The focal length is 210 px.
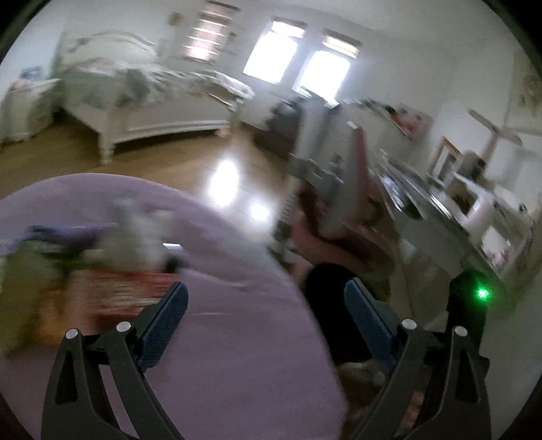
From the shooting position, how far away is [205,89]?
163.8 cm

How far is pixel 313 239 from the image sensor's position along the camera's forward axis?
710 mm

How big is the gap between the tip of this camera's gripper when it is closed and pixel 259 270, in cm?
14.7

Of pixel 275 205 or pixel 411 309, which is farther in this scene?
pixel 275 205

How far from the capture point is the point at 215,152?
6.672ft

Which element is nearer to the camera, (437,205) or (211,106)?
(437,205)

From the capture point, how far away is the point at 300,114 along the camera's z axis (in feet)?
7.996

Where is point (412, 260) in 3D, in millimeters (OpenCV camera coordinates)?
(974, 226, 1134)

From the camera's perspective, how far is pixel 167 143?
1776 mm

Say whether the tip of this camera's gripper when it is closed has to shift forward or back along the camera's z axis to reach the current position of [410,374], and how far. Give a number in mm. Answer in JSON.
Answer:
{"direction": "back", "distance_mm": 90}

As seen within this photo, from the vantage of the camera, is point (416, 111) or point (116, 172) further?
point (416, 111)

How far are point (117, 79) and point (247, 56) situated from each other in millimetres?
3015

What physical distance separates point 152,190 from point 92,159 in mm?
1486

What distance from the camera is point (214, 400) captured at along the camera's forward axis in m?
0.133

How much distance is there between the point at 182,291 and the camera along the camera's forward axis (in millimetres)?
103

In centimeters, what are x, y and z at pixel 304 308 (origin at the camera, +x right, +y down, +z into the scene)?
(4.9, 10.7, 25.5)

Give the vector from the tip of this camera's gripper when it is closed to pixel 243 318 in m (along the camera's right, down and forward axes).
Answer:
(-0.025, 0.067, 0.085)

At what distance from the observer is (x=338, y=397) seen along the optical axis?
0.543ft

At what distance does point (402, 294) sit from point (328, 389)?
3.212 ft

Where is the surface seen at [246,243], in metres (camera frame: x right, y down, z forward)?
(-0.030, 0.025, 0.304)

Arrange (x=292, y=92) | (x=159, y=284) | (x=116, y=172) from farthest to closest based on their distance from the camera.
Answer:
(x=292, y=92) > (x=116, y=172) > (x=159, y=284)

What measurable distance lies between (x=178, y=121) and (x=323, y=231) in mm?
1729

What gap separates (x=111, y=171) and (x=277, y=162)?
192.6 cm

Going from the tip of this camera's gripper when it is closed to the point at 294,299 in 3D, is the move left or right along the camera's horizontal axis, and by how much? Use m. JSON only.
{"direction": "right", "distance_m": 0.037}

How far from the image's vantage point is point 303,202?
2.250ft

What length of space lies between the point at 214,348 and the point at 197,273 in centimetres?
9.4

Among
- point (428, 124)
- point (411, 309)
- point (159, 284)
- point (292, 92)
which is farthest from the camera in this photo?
point (292, 92)
